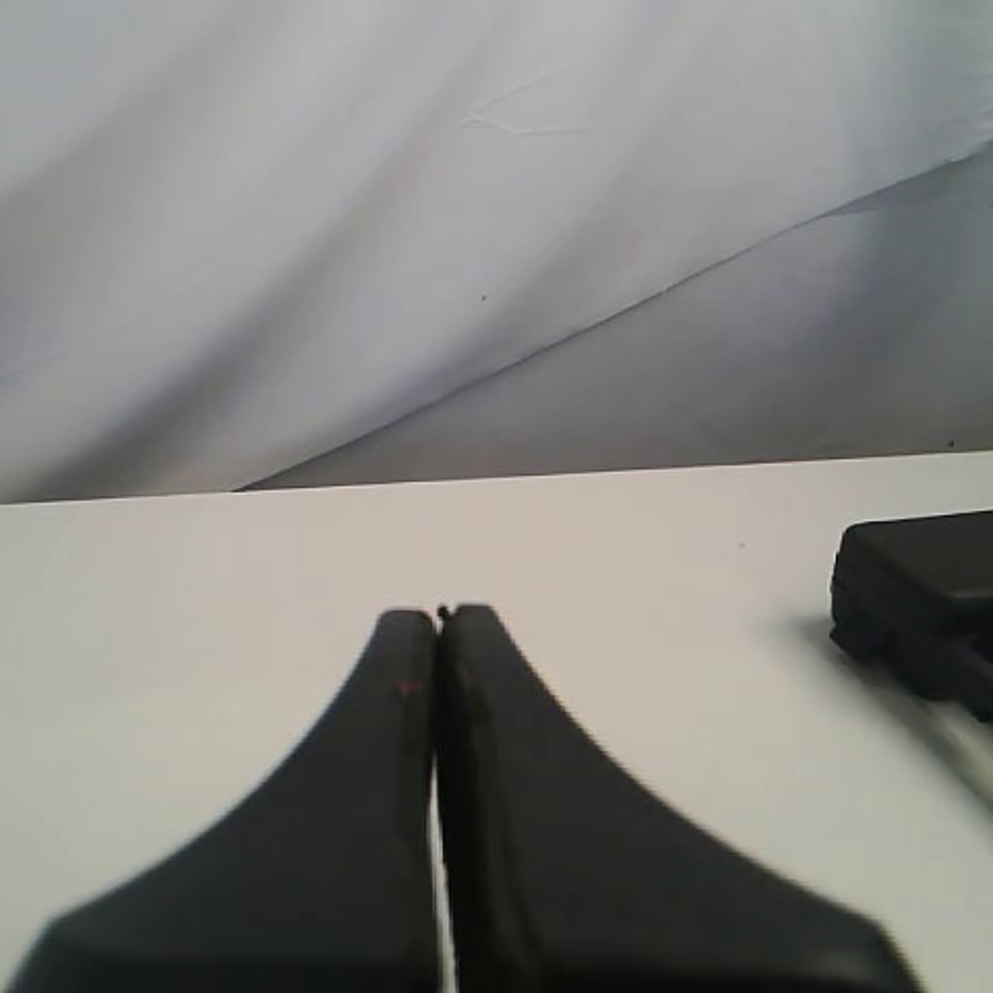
the case @ (981, 600) distance from fingertips (mm) ... 424
